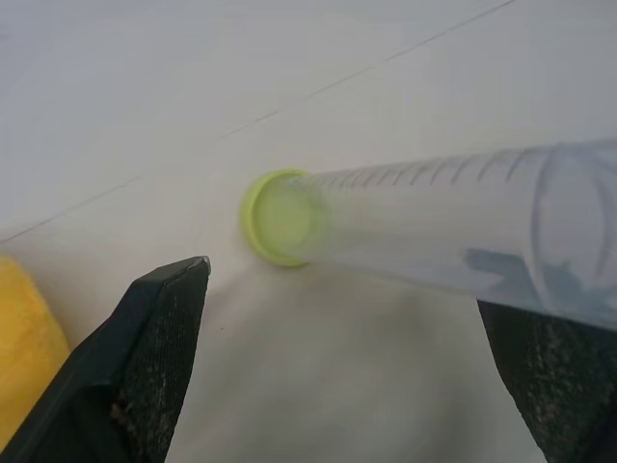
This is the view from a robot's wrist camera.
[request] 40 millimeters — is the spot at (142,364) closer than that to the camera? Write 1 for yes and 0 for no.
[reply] 0
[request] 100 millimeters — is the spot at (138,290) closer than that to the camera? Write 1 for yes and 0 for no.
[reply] 1
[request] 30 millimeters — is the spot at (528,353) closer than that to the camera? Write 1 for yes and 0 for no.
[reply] 0
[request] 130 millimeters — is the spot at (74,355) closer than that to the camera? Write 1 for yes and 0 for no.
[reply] 1
